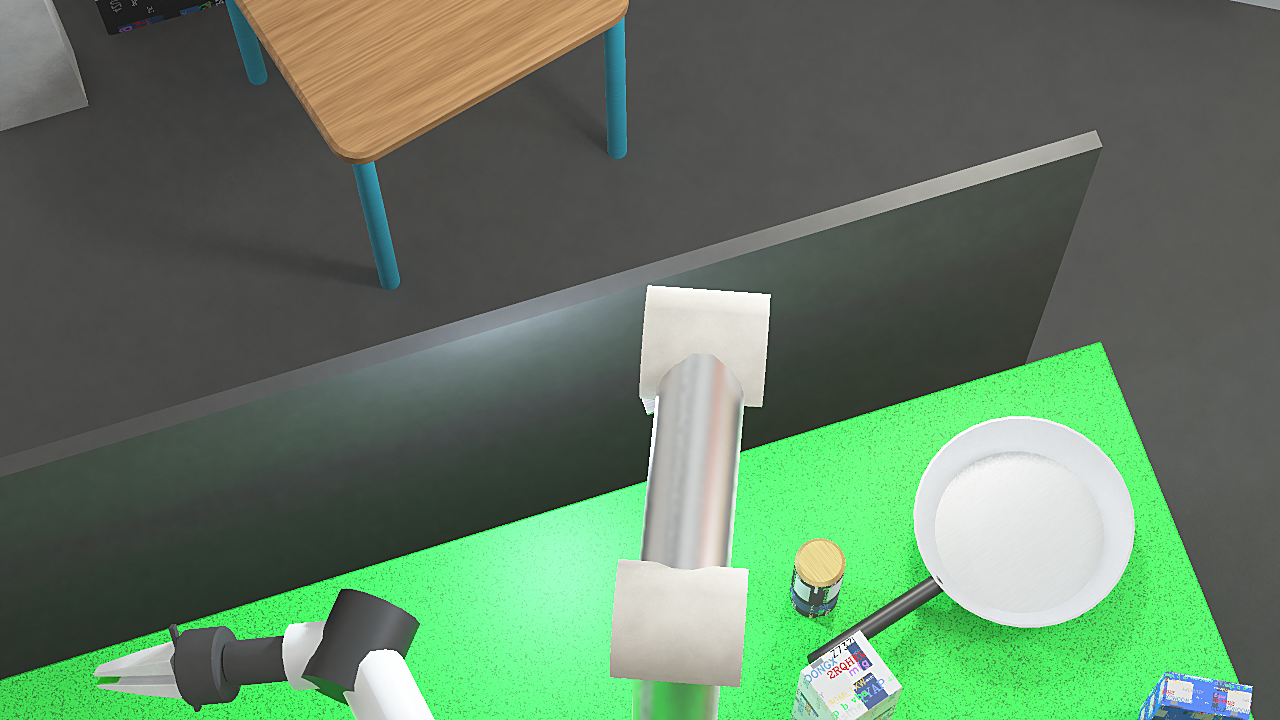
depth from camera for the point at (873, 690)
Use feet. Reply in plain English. The depth is 9.3 ft.
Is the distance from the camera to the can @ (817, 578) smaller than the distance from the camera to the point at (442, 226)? Yes.
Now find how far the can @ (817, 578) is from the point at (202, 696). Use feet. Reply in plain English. 2.1 ft or so.
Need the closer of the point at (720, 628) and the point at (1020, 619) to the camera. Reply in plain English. The point at (720, 628) is nearer the lens.
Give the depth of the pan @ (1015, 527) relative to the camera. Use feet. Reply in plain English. It's roughly 10.2 ft from the lens.
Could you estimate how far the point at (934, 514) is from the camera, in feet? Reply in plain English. Around 10.2 ft.
